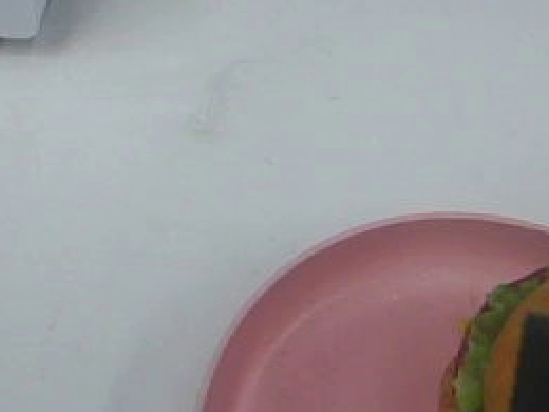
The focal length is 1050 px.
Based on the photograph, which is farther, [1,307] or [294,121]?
[294,121]

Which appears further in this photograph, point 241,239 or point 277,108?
point 277,108

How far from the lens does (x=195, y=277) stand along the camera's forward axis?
0.448m

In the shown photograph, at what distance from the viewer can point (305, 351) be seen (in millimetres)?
418

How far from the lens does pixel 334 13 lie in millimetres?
554

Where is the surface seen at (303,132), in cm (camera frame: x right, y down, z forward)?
(1.4, -3.5, 50.1)

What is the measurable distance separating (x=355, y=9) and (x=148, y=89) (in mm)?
123

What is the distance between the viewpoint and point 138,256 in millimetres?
454

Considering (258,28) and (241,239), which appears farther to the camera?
(258,28)

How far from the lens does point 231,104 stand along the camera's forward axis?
51.1 cm

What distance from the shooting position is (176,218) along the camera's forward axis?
467 mm

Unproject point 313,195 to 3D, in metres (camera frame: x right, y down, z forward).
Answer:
(0.018, -0.005, 0.478)

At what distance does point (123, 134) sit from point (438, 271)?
16.2cm

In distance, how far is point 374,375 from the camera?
1.375 ft

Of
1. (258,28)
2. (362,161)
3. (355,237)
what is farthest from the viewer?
(258,28)

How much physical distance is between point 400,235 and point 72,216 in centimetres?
14.5

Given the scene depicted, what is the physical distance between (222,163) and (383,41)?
0.117 meters

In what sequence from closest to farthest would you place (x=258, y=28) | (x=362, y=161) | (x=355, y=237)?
(x=355, y=237), (x=362, y=161), (x=258, y=28)

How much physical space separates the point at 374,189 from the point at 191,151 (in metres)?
0.087

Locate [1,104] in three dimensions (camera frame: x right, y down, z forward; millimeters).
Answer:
(-134, -49, 508)

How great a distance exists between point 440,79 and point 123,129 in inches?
6.26

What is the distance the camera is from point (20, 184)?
47.7 centimetres

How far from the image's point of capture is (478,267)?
1.435ft
